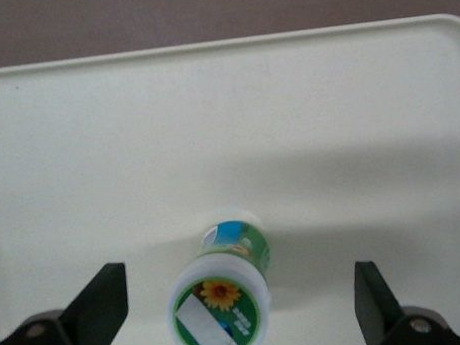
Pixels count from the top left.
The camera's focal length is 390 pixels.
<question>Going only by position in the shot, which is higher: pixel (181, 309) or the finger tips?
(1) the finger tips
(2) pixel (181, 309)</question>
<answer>1</answer>
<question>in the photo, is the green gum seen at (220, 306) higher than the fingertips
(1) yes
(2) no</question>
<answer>2</answer>
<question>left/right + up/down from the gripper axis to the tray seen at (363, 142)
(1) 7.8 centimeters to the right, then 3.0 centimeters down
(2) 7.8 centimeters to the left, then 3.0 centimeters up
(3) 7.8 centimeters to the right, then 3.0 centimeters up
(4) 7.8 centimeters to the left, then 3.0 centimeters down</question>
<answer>3</answer>
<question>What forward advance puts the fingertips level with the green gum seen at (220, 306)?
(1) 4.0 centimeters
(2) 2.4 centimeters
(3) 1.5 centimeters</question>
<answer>1</answer>
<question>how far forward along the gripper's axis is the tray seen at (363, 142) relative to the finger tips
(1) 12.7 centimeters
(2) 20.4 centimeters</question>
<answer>1</answer>
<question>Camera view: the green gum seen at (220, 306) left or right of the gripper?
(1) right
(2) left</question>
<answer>2</answer>
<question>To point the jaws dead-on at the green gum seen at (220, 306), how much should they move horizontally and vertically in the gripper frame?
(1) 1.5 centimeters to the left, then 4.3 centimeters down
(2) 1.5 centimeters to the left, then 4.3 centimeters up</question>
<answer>1</answer>
